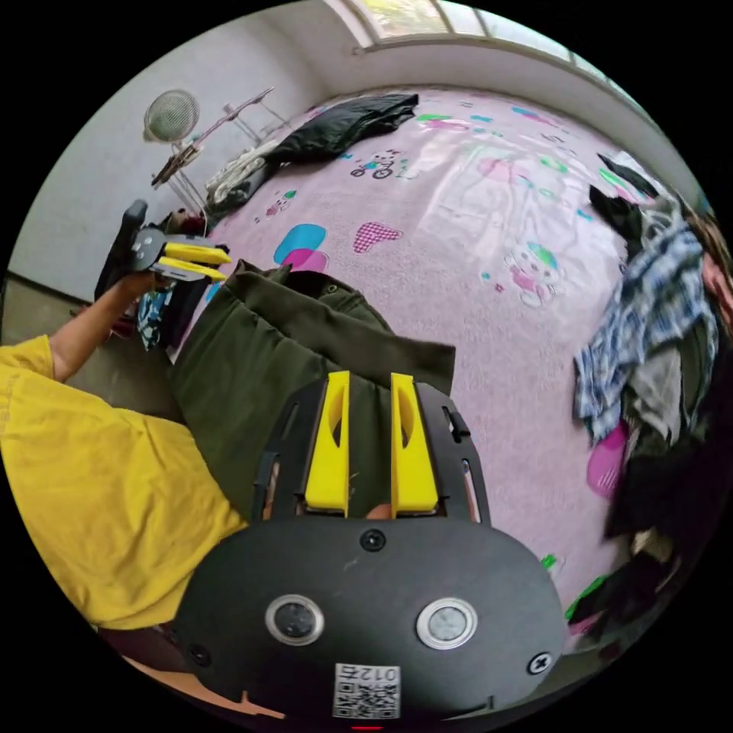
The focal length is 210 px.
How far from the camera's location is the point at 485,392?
0.243 meters

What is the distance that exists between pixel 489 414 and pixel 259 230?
656mm

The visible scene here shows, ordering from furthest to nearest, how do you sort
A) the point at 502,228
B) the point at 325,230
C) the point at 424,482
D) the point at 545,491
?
the point at 325,230
the point at 502,228
the point at 545,491
the point at 424,482

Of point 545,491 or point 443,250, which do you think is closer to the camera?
point 545,491

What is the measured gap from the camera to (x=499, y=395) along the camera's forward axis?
237mm

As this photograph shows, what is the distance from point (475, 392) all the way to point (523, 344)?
0.307 ft

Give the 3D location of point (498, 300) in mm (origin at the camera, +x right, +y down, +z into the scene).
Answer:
(178, -101, 253)

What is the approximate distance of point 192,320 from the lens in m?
0.470

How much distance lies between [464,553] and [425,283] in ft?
1.015

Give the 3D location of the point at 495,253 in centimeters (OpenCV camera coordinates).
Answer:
(19.2, -18.4, 26.2)

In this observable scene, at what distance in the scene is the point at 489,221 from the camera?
0.273 m

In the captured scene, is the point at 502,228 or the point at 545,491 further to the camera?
the point at 502,228

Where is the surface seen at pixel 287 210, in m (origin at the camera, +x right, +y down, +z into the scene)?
(-0.211, -0.421, 0.433)

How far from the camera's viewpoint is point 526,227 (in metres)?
0.251

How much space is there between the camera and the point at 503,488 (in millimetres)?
215

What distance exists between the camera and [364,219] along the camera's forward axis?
34.6cm

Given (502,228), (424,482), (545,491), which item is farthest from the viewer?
(502,228)

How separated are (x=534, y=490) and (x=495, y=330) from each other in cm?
21.8

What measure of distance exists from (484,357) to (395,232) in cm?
25.3

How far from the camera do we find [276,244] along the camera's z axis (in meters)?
0.410

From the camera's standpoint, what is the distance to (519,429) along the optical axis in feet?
0.729

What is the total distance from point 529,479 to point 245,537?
302 millimetres

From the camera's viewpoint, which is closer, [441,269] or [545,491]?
[545,491]
